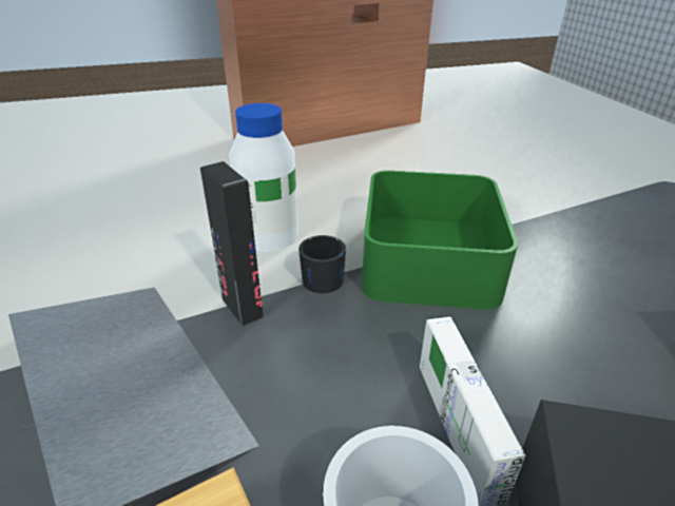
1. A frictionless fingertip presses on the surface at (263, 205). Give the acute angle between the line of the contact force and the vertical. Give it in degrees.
90°
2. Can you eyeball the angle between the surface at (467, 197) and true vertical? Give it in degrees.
0°
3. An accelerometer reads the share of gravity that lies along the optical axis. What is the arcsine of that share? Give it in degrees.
35°
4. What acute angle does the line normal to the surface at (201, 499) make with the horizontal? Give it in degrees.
90°
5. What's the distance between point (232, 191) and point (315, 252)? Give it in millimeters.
99 mm
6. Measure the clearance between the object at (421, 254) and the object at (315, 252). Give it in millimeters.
11 mm
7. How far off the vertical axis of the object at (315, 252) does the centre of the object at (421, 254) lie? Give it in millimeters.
80 mm
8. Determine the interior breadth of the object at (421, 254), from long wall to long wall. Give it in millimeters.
86 mm
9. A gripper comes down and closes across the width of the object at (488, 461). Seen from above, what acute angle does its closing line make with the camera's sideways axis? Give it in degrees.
10°
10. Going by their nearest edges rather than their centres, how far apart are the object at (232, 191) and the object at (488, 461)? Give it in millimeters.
98 mm
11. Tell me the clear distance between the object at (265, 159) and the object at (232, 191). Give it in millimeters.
48 mm
